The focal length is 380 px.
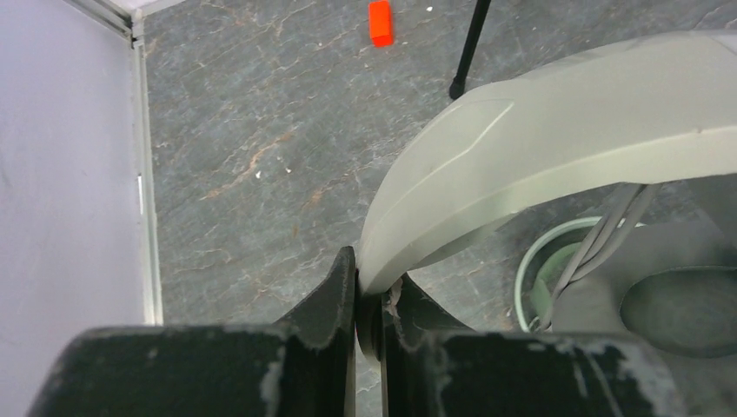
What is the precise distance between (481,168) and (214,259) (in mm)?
531

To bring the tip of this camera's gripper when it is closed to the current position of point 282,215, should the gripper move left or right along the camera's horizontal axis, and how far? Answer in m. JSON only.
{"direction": "left", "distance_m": 0.125}

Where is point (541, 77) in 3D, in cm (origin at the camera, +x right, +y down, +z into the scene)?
(3.6, -2.8, 8.0)

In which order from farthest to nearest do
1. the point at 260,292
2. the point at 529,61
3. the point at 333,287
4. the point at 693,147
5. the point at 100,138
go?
the point at 100,138 > the point at 260,292 > the point at 529,61 > the point at 333,287 > the point at 693,147

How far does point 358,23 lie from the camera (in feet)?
1.71

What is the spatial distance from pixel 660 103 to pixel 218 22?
65.9cm

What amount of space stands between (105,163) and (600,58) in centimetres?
70.7

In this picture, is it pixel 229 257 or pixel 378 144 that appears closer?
pixel 378 144

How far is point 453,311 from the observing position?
447 mm

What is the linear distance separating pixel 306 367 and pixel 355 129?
0.48 m

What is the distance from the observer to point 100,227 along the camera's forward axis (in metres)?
0.57

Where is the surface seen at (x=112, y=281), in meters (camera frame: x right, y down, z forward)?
(-0.401, 0.111, 0.570)

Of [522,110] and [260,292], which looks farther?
[260,292]

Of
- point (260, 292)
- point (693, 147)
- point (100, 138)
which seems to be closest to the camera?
point (693, 147)

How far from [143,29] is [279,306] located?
0.52m

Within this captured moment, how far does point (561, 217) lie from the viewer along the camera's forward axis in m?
0.43

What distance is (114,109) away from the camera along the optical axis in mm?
629

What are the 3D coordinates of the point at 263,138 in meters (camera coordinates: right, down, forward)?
(-0.159, -0.102, 0.540)

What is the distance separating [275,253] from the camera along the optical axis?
51.5 centimetres

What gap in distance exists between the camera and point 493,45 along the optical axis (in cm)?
47.0

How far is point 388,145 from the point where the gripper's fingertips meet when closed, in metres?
0.36

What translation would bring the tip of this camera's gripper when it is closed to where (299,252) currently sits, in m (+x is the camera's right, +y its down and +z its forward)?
(-0.099, 0.039, 0.357)

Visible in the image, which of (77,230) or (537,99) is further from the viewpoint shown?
(77,230)

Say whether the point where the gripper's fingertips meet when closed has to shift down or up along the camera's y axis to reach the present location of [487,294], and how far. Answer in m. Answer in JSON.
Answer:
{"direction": "down", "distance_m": 0.080}

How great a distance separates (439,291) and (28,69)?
62.8 centimetres

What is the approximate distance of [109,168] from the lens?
601 mm

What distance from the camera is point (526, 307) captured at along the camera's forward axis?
41.1 centimetres
